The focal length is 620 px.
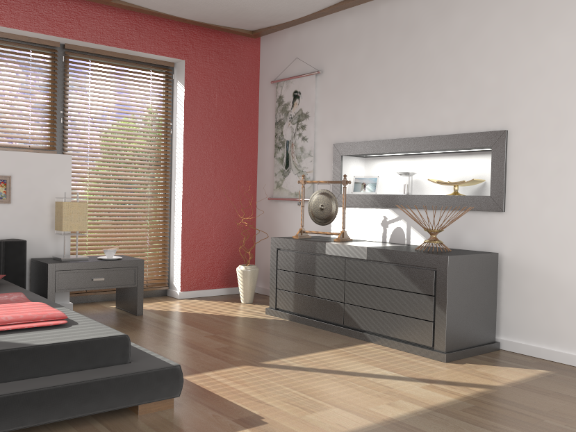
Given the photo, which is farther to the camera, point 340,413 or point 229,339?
point 229,339

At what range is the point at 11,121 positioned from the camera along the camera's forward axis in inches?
187

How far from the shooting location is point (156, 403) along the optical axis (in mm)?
2590

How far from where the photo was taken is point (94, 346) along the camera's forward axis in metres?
2.55

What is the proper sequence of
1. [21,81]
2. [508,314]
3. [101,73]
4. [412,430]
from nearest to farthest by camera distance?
[412,430], [508,314], [21,81], [101,73]

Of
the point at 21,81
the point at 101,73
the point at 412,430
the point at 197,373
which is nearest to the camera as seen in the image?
the point at 412,430

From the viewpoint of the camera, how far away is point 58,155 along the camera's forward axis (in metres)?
4.69

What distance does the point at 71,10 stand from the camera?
15.8 feet

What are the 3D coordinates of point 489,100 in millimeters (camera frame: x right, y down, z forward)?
(1290, -741, 3915)

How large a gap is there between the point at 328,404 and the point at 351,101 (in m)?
2.83

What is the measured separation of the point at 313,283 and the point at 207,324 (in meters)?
0.81

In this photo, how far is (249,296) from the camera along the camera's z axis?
5.29 m

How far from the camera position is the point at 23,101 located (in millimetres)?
4787

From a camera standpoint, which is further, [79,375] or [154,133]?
[154,133]

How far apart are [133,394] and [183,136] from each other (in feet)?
10.8

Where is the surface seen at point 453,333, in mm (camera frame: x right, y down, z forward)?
(955, 676, 3534)

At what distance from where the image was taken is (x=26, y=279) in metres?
4.41

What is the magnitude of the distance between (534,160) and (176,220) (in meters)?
3.12

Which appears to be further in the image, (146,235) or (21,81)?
(146,235)

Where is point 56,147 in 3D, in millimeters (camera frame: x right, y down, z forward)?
(-1852, -548, 4983)

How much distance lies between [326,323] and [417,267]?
0.90m

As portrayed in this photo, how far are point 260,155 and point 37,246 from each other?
2.20 m

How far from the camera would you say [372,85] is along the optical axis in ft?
15.5
